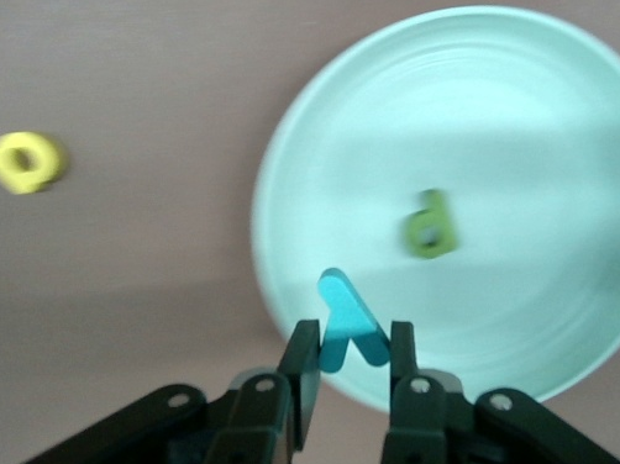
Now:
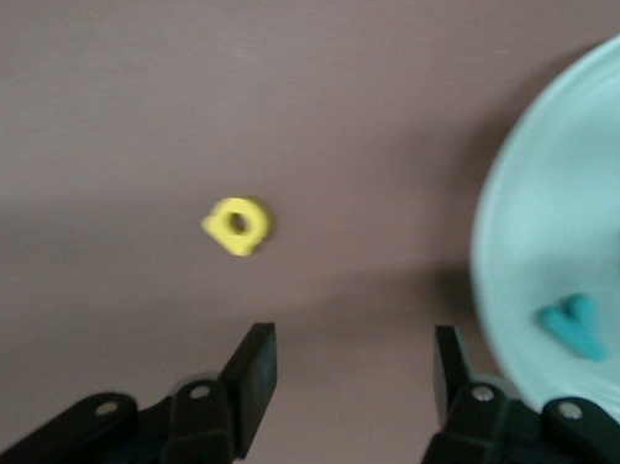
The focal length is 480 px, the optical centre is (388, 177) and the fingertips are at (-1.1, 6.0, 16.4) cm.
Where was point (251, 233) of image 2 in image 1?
[37, 171]
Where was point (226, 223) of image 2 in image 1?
[9, 159]
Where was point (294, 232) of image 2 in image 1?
[87, 174]
